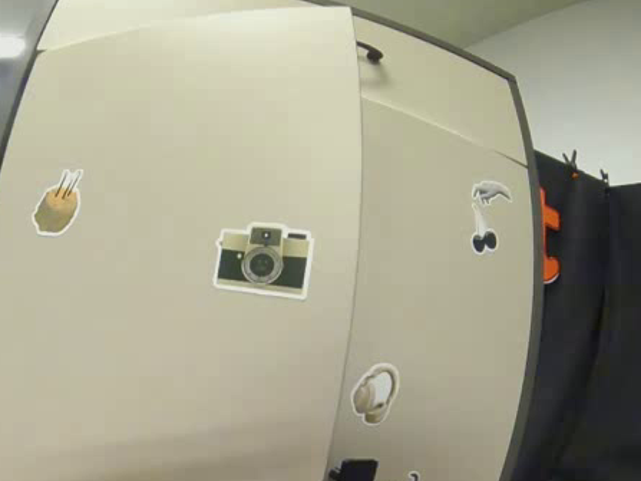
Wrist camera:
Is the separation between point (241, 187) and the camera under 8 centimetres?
No
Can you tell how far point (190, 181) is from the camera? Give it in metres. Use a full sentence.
The camera is separated from point (190, 181) by 0.162 metres.
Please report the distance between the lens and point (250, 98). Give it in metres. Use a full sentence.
Point (250, 98) lies at roughly 0.173 metres from the camera.
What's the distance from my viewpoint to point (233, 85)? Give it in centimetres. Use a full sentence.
Measured from the camera, point (233, 85) is 17.4 centimetres away.
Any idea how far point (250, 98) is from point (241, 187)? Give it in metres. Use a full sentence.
Going straight from point (250, 98) to point (241, 187) covers 0.044 metres.
